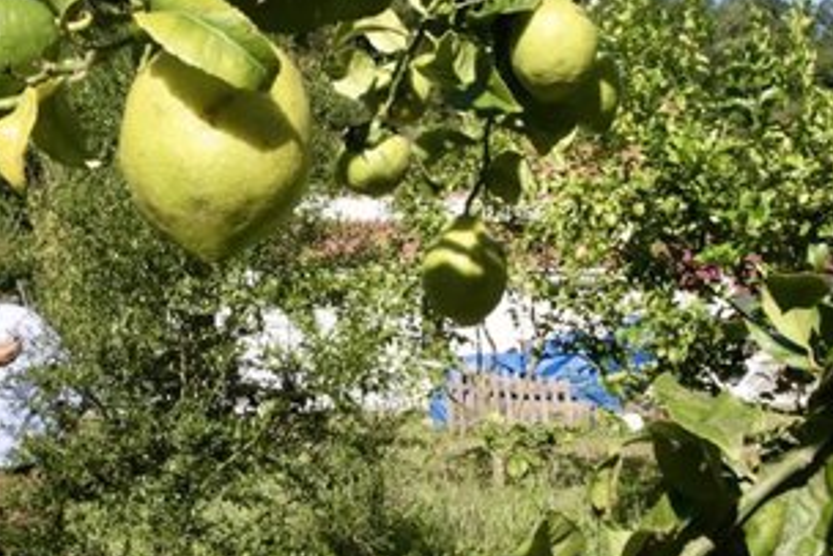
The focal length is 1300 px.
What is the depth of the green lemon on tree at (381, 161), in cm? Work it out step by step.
Edges: (341, 165), (412, 165)
Actual span ≈ 6.6 cm
Span in pixels = 412 − 341 = 71 px
Depth = focal length × actual span ÷ span in pixels = 1300 × 6.6 ÷ 71 = 120.8 cm
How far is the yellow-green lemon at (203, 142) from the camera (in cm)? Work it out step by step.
Edges: (205, 75), (205, 259)
Actual span ≈ 10.0 cm
Span in pixels = 259 − 75 = 184 px
Depth = focal length × actual span ÷ span in pixels = 1300 × 10.0 ÷ 184 = 70.7 cm
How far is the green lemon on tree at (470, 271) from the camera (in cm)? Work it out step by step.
Edges: (464, 217), (464, 327)
Actual span ≈ 10.6 cm
Span in pixels = 327 − 217 = 110 px
Depth = focal length × actual span ÷ span in pixels = 1300 × 10.6 ÷ 110 = 125.3 cm
